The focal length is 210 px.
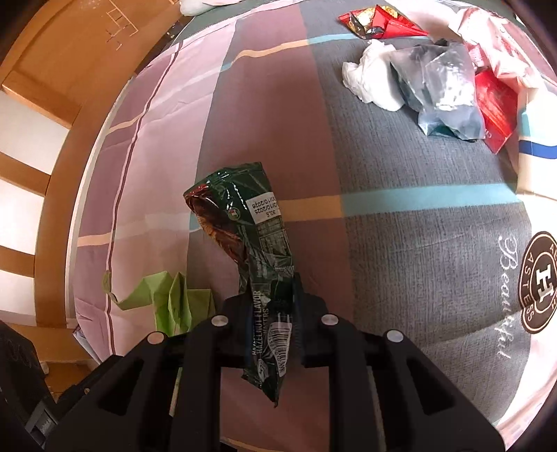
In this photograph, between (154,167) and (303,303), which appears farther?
(154,167)

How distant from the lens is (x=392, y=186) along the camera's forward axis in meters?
0.121

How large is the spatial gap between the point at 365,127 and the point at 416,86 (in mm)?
54

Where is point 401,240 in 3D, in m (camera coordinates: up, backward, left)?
(-0.009, -0.112, -0.075)

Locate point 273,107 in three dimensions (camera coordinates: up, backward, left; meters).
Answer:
(0.105, -0.169, 0.003)

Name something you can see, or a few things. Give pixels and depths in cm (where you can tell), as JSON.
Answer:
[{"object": "clear bluish plastic bag", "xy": [444, 91]}, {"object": "crumpled white tissue", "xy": [370, 81], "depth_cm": 11.7}, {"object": "flat red packet", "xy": [495, 107]}, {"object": "red crinkled snack wrapper", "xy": [381, 21]}]

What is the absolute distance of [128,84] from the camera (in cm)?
33.6

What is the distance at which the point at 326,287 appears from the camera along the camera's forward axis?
0.122 metres

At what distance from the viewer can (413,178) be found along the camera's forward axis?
0.117 m

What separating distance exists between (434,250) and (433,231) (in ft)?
0.039

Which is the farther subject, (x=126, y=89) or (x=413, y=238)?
(x=126, y=89)

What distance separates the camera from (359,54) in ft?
0.502

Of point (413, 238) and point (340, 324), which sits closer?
point (340, 324)

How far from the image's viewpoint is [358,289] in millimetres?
116

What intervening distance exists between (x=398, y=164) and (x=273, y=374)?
0.147m

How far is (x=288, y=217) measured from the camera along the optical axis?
14.1 centimetres

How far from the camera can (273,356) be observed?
92 millimetres

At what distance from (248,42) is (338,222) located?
0.934 ft
